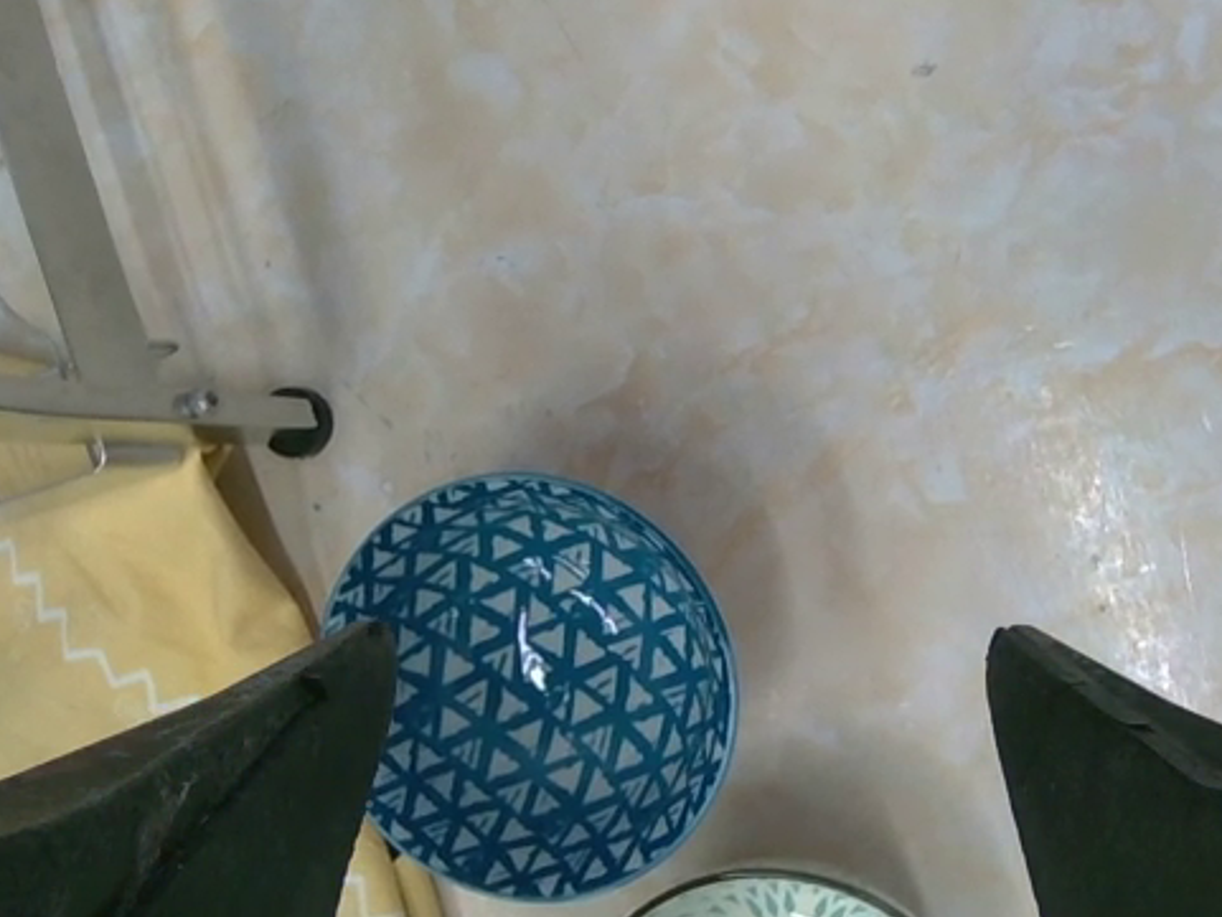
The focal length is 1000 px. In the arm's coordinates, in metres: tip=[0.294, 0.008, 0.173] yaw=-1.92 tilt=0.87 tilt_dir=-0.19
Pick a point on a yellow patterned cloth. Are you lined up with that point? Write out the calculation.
Yellow patterned cloth: at (97, 608)
Spot straight below the gripper: (792, 565)
Gap right in the image ≈ -0.221 m
Gap up in the image ≈ -0.018 m
Image right, in the arm's axes = (cos(yaw), sin(yaw)) = (cos(-1.92), sin(-1.92)) = (-0.342, -0.940)
Image up, in the arm's axes = (-sin(yaw), cos(yaw)) = (0.940, -0.342)
Move = gap right · image right + gap up · image up = -0.221 · (-0.342, -0.940) + (-0.018) · (0.940, -0.342) = (0.059, 0.214) m
New position = tip + move = (0.294, 0.008) + (0.059, 0.214) = (0.353, 0.222) m
Distance to move = √(0.059² + 0.214²) = 0.222 m
Lined up (within 0.02 m)? 0.222 ≥ 0.02, so no
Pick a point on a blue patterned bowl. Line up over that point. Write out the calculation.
Blue patterned bowl: at (567, 704)
Spot straight below the gripper: (792, 565)
Gap right in the image ≈ -0.069 m
Gap up in the image ≈ -0.045 m
Image right, in the arm's axes = (cos(yaw), sin(yaw)) = (cos(-1.92), sin(-1.92)) = (-0.342, -0.940)
Image up, in the arm's axes = (-sin(yaw), cos(yaw)) = (0.940, -0.342)
Move = gap right · image right + gap up · image up = -0.069 · (-0.342, -0.940) + (-0.045) · (0.940, -0.342) = (-0.019, 0.080) m
New position = tip + move = (0.294, 0.008) + (-0.019, 0.080) = (0.275, 0.088) m
Distance to move = √((-0.019)² + 0.080²) = 0.082 m
Lined up to begin with (within 0.02 m)? 0.082 ≥ 0.02, so no
